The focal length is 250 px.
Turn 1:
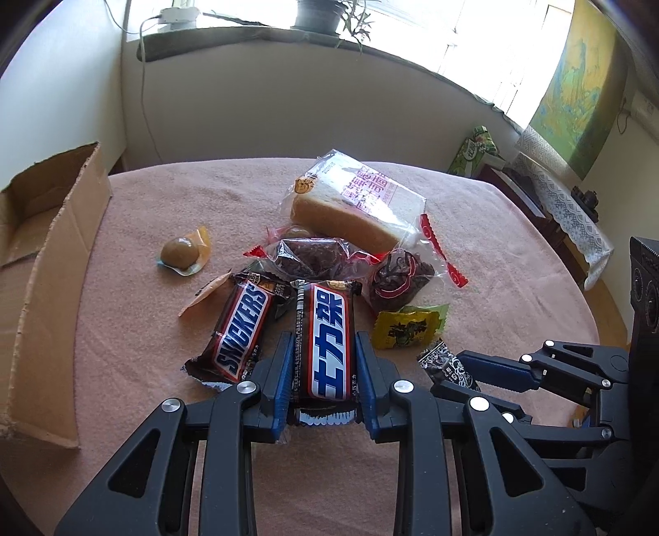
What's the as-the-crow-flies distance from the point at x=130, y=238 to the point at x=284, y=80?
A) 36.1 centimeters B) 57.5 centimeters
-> B
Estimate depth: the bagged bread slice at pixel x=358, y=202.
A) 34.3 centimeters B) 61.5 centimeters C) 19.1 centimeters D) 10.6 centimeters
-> C
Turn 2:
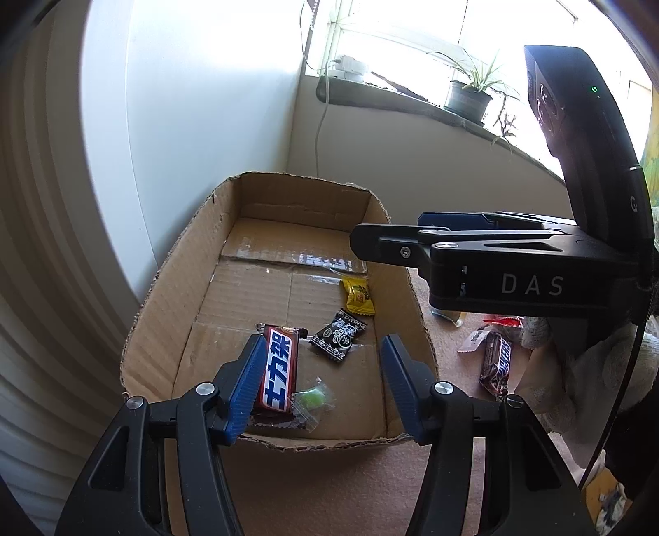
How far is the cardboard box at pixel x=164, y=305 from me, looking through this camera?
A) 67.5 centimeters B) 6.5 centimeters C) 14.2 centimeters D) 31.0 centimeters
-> C
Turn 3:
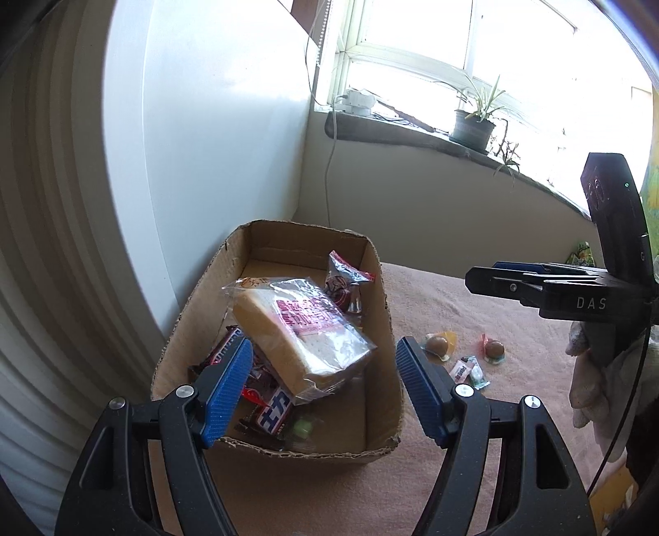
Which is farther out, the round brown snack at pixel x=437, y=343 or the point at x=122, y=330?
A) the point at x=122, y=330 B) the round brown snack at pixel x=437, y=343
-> B
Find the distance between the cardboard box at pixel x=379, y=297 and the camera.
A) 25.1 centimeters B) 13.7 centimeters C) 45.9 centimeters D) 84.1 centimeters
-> A
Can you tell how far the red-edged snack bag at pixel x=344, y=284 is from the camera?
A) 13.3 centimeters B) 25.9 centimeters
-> B
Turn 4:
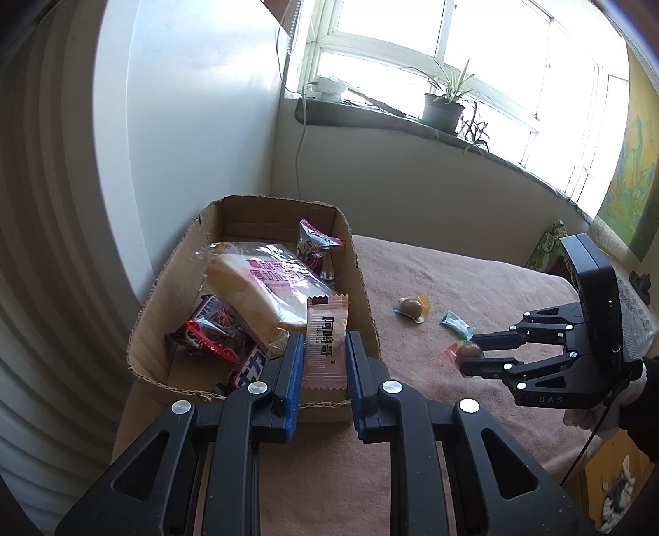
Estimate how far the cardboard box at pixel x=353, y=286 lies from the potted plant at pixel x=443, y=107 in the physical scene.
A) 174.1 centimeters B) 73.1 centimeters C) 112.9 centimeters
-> B
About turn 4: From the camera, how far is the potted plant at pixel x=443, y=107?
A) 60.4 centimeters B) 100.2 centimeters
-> A
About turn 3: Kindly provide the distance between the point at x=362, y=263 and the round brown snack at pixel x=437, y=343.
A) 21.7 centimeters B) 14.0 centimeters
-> B
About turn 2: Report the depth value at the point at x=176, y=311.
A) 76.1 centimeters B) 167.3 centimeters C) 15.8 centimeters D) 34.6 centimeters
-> C
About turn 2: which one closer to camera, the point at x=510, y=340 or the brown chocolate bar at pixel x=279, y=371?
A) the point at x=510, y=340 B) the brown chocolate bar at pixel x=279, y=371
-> B
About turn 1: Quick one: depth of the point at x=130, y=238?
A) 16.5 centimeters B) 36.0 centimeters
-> A
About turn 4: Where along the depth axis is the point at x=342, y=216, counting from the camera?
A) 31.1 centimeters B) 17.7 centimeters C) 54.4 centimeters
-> A
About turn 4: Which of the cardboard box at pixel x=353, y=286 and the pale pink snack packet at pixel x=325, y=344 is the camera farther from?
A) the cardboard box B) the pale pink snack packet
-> A
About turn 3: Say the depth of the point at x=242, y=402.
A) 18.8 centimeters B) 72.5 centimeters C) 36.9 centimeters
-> A
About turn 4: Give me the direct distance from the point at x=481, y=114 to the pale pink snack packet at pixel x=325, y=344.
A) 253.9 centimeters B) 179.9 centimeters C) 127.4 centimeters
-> B
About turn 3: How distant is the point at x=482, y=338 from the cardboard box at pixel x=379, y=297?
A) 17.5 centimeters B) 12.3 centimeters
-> A
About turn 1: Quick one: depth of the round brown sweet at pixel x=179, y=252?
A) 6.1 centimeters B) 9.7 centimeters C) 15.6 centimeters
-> C
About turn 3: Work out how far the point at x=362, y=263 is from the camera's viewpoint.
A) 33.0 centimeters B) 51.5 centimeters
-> A
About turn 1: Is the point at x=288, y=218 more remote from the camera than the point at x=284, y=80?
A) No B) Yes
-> A
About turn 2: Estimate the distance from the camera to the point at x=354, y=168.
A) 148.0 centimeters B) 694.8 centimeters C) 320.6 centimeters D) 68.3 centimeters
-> D
